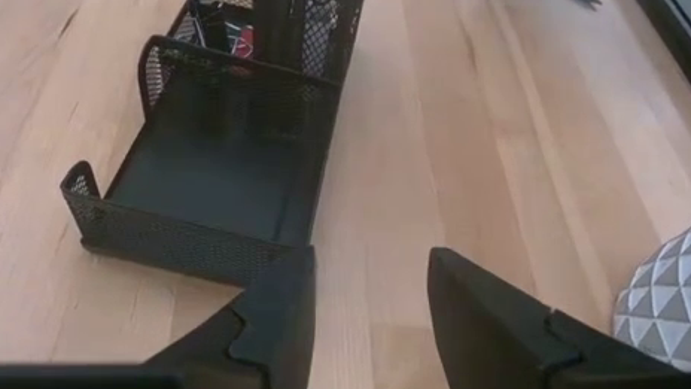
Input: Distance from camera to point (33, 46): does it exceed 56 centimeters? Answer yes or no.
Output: no
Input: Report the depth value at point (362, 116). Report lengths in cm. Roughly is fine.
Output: 31 centimeters
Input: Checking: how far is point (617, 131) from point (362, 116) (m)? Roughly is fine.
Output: 0.19 meters
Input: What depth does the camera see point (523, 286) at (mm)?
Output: 261 millimeters
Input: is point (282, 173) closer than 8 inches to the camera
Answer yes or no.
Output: no
